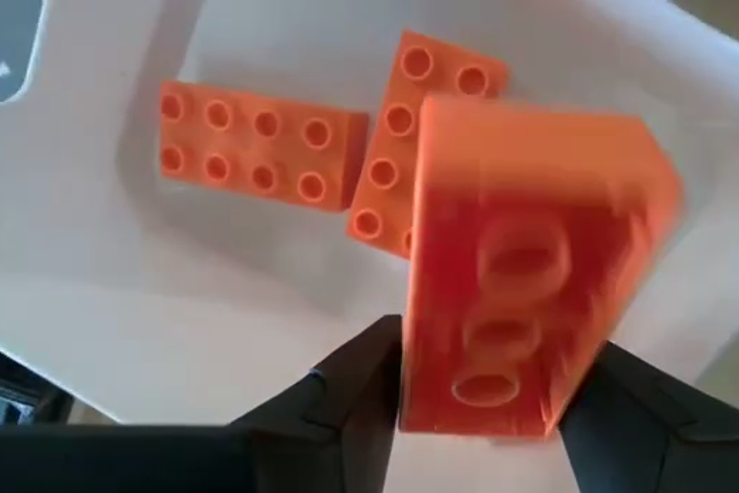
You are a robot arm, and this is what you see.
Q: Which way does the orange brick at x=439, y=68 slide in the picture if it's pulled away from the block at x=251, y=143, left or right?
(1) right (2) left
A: 1
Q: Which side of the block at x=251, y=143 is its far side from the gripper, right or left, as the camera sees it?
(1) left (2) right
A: 1
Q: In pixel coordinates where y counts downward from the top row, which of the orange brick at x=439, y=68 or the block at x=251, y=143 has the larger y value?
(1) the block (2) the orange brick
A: 1
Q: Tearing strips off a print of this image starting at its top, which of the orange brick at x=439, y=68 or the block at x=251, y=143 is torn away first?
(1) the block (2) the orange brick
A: 2
